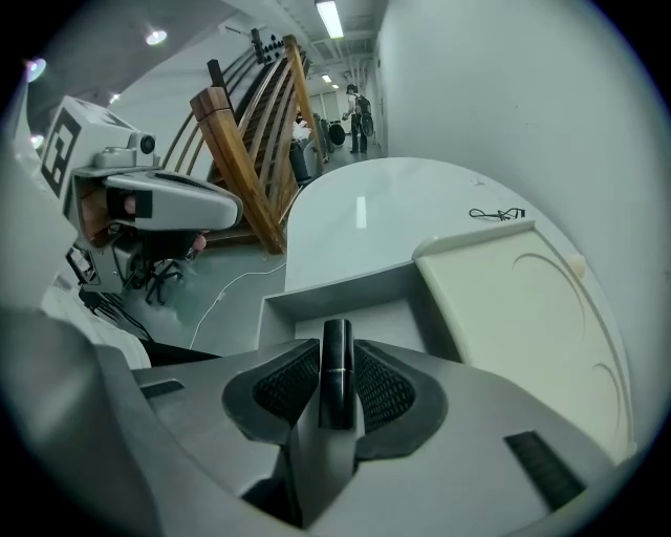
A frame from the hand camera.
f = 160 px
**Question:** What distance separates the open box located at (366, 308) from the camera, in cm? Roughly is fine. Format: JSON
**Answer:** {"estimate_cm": 15}

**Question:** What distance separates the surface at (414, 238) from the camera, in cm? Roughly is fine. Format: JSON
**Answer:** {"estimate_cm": 21}

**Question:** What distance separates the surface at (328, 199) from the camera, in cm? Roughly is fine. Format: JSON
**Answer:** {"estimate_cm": 33}

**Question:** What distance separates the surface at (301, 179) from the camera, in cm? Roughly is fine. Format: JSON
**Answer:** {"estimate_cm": 219}

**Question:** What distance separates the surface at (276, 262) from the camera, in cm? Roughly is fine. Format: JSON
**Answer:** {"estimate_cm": 142}

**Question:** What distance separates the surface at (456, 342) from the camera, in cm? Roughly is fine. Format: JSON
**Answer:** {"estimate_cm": 7}

